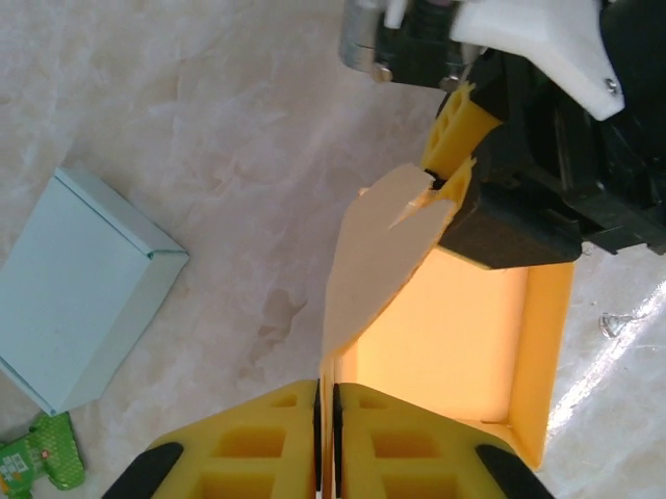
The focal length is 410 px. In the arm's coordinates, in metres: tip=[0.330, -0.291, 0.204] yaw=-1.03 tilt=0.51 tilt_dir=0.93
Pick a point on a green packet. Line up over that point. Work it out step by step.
Green packet: pixel (36, 469)
Going straight down, the gripper lands at: (383, 313)
Error right in the image ≈ -0.281 m
Error up in the image ≈ -0.140 m
Image right, in the arm's axes = (cos(yaw), sin(yaw)) = (cos(-1.03), sin(-1.03)) = (0.515, -0.857)
Image up, in the arm's axes = (-sin(yaw), cos(yaw)) = (0.857, 0.515)
Move = error right · image right + error up · image up = -0.281 · (0.515, -0.857) + (-0.140) · (0.857, 0.515) = (-0.265, 0.169) m
New position = tip + move = (0.330, -0.291) + (-0.265, 0.169) = (0.065, -0.122) m
Distance to move = √((-0.265)² + 0.169²) = 0.314 m
Already lined up (within 0.02 m)? 0.314 ≥ 0.02, so no
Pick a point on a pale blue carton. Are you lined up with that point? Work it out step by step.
Pale blue carton: pixel (84, 296)
Going straight down, the gripper lands at: (383, 313)
Error right in the image ≈ -0.209 m
Error up in the image ≈ 0.005 m
Image right, in the arm's axes = (cos(yaw), sin(yaw)) = (cos(-1.03), sin(-1.03)) = (0.515, -0.857)
Image up, in the arm's axes = (-sin(yaw), cos(yaw)) = (0.857, 0.515)
Move = error right · image right + error up · image up = -0.209 · (0.515, -0.857) + 0.005 · (0.857, 0.515) = (-0.103, 0.182) m
New position = tip + move = (0.330, -0.291) + (-0.103, 0.182) = (0.227, -0.109) m
Distance to move = √((-0.103)² + 0.182²) = 0.209 m
Lined up (within 0.02 m)? 0.209 ≥ 0.02, so no
